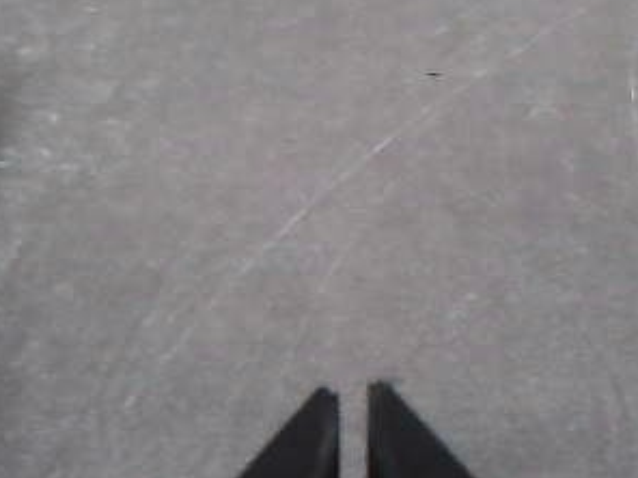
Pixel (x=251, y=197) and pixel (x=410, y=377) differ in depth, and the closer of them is pixel (x=410, y=377).
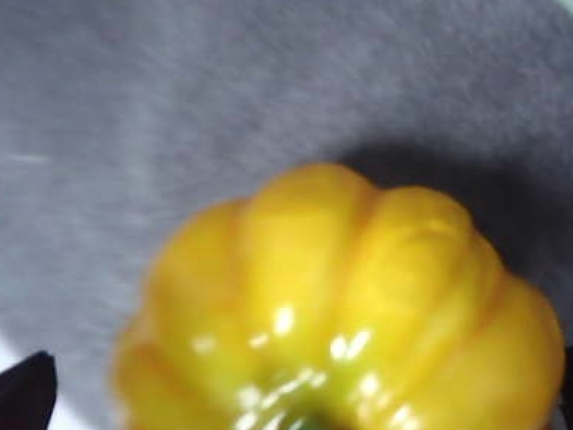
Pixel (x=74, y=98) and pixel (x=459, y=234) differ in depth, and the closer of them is pixel (x=459, y=234).
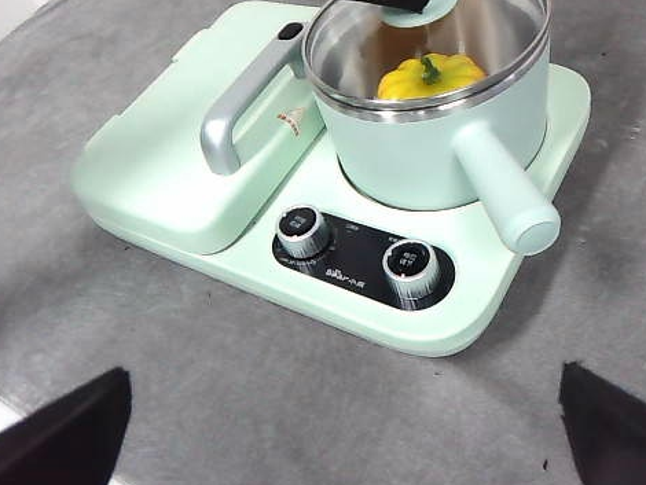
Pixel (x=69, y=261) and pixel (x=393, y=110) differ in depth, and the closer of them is pixel (x=393, y=110).
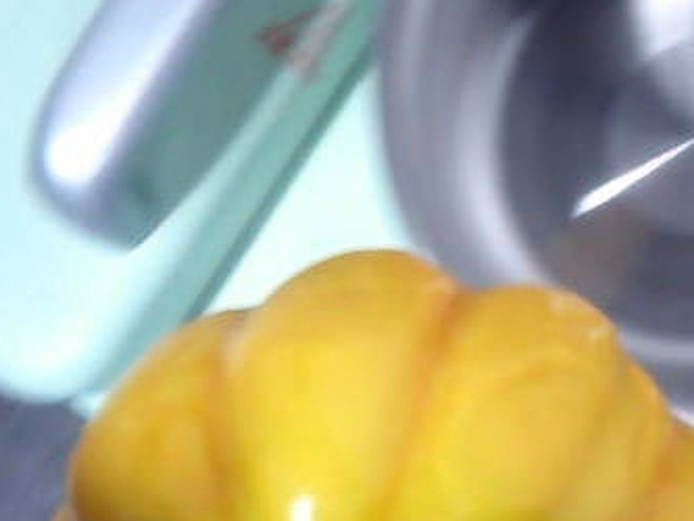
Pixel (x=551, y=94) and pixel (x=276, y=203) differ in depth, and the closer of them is pixel (x=551, y=94).
